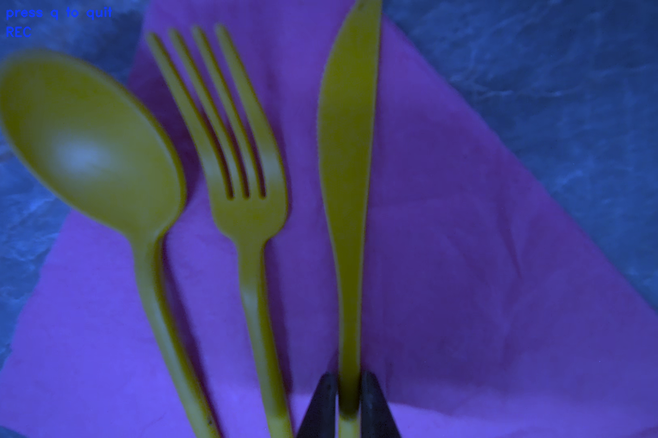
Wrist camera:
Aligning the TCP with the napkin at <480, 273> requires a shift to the right.
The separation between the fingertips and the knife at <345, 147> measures 8 centimeters.
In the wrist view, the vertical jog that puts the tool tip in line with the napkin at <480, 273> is 4 centimeters up.
